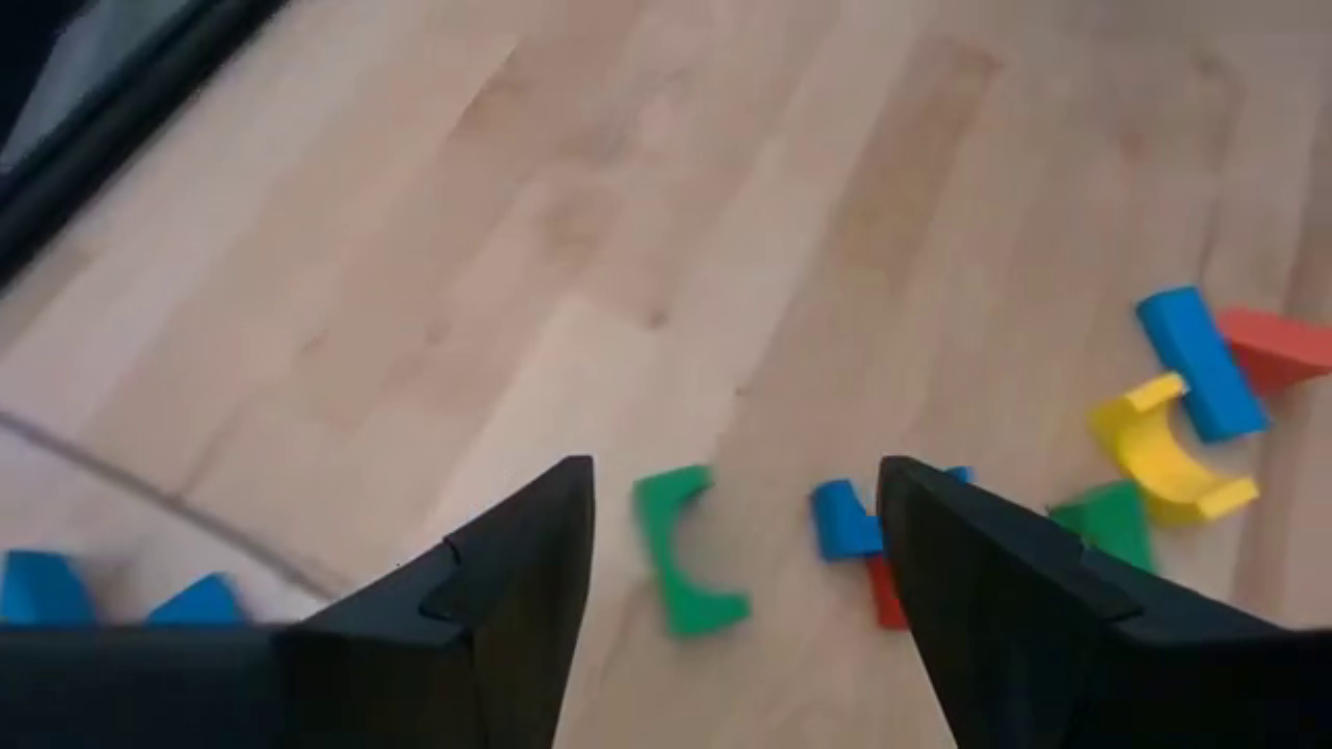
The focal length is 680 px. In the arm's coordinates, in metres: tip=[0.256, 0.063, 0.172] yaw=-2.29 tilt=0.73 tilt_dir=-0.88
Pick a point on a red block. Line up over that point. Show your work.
Red block: pixel (1278, 346)
Spot straight below the gripper: (637, 587)
Error right in the picture ≈ 0.301 m
Error up in the picture ≈ 0.108 m
Picture right, in the arm's axes = (cos(yaw), sin(yaw)) = (cos(-2.29), sin(-2.29)) = (-0.659, -0.752)
Picture up, in the arm's axes = (-sin(yaw), cos(yaw)) = (0.752, -0.659)
Move = error right · picture right + error up · picture up = 0.301 · (-0.659, -0.752) + 0.108 · (0.752, -0.659) = (-0.117, -0.298) m
New position = tip + move = (0.256, 0.063) + (-0.117, -0.298) = (0.139, -0.235) m
Length of the move = √((-0.117)² + (-0.298)²) = 0.320 m
Lined up already (within 0.02 m)? 0.320 ≥ 0.02, so no
